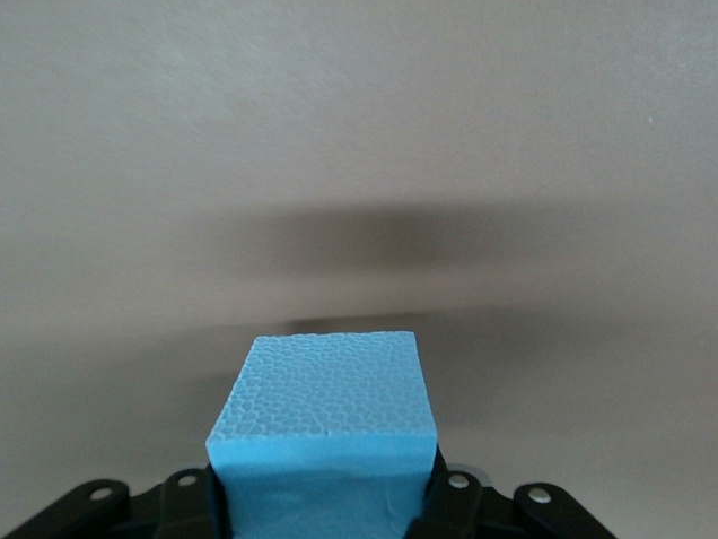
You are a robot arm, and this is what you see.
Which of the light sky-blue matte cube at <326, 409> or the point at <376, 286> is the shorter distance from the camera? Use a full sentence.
Between the light sky-blue matte cube at <326, 409> and the point at <376, 286>, the one closer to the camera is the light sky-blue matte cube at <326, 409>.

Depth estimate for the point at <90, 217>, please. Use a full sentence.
The camera is separated from the point at <90, 217> by 18.6 centimeters.

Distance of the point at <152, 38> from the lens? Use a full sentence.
Looking through the camera, the point at <152, 38> is about 17.0 centimeters away.

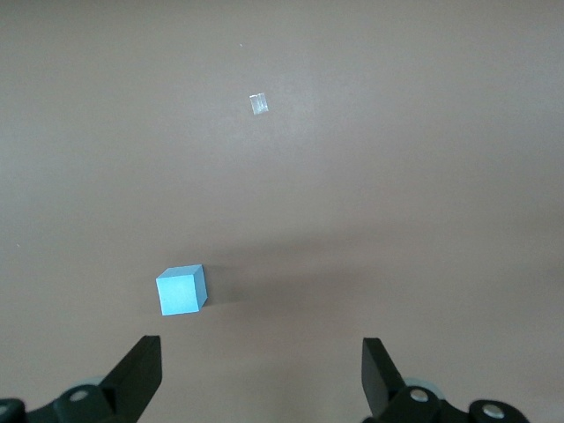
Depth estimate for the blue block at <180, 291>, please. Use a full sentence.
The camera is separated from the blue block at <180, 291> by 53.2 centimeters.

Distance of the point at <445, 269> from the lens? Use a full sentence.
Looking through the camera, the point at <445, 269> is about 58.6 centimeters away.

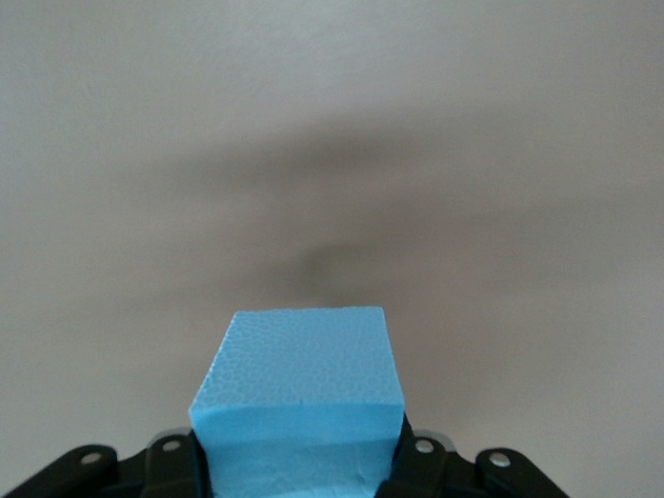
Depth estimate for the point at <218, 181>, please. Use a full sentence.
The camera is separated from the point at <218, 181> by 26.7 centimeters.

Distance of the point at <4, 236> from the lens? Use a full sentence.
Looking through the camera, the point at <4, 236> is about 28.2 centimeters away.

